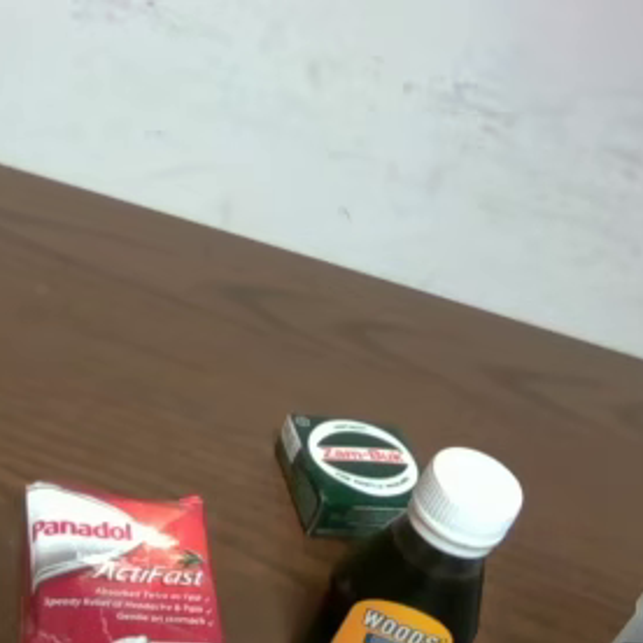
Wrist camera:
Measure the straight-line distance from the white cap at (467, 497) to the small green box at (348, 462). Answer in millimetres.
139
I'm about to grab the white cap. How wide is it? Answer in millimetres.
30
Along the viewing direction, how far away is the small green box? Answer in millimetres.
361
